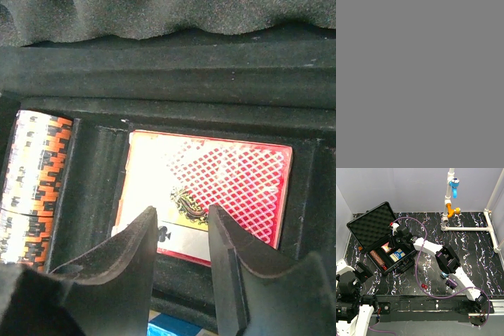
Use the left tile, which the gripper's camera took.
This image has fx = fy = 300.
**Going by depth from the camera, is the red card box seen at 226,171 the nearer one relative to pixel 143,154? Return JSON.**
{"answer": true}

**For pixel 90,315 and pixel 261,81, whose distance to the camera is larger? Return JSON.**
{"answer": "pixel 261,81"}

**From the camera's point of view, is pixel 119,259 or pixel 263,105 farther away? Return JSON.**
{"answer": "pixel 263,105"}

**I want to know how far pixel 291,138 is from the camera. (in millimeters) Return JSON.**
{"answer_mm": 146}

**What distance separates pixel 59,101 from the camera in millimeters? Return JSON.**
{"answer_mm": 200}

